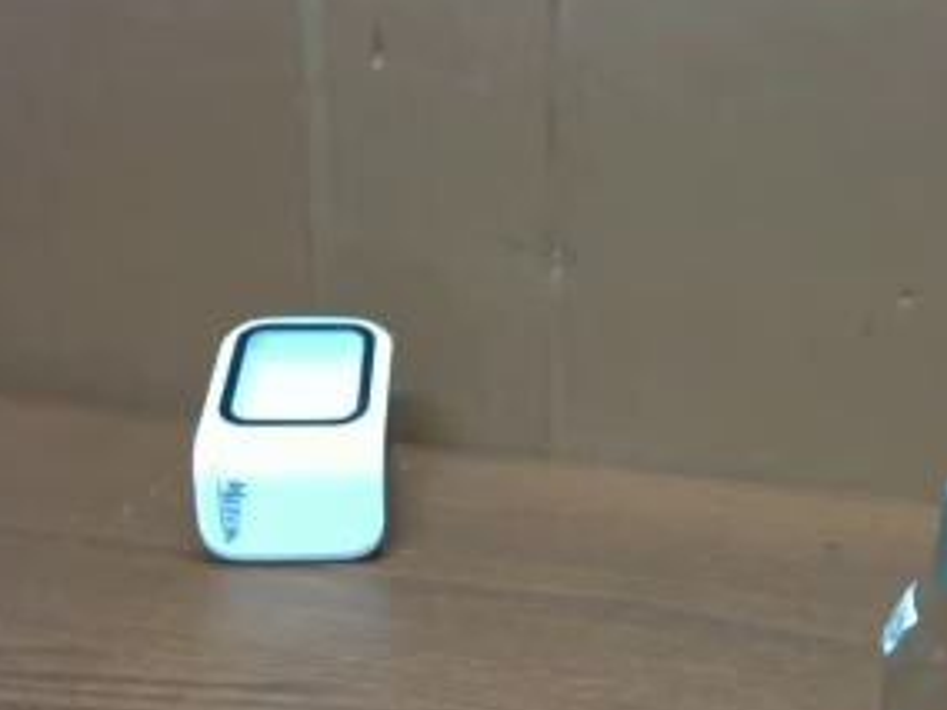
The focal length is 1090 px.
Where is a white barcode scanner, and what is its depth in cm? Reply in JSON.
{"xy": [288, 461], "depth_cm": 50.5}
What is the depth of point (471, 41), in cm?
56.4
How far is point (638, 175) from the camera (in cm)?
57.0
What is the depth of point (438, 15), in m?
0.56
